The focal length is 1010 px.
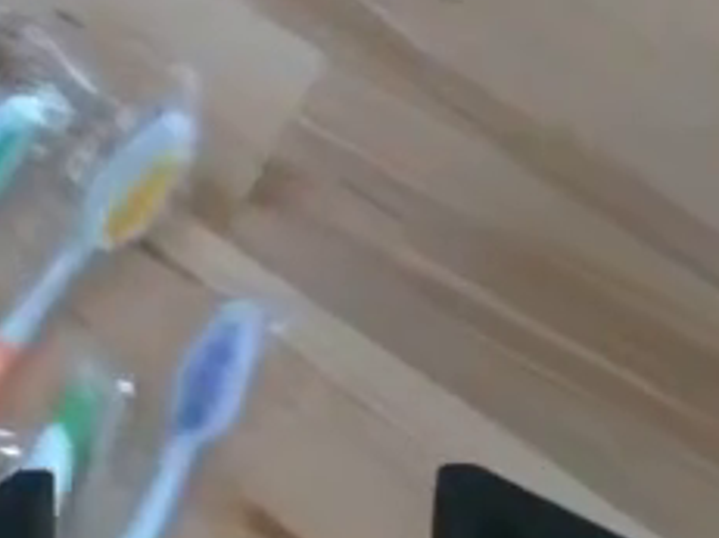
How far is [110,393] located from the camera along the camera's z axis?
218 millimetres

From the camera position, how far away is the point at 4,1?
8.69 inches

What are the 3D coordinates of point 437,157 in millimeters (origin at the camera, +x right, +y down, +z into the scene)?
(14, -22, 206)

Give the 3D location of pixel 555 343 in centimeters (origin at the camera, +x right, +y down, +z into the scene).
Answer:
(3.6, 1.5, 20.3)

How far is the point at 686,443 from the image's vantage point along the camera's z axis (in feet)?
0.65

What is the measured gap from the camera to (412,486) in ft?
0.68

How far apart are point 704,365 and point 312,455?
0.250 ft

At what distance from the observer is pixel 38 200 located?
216 mm

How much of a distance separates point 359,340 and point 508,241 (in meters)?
0.04

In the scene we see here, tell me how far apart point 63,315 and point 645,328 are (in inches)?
4.71

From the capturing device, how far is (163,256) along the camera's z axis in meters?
0.22

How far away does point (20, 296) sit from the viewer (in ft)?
0.71

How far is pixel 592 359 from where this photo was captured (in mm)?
202

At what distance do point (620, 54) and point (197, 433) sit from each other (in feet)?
0.37

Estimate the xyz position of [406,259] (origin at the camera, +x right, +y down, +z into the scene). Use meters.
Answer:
(0.008, -0.002, 0.208)

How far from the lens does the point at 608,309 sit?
20.1cm

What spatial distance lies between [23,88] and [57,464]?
0.279 ft
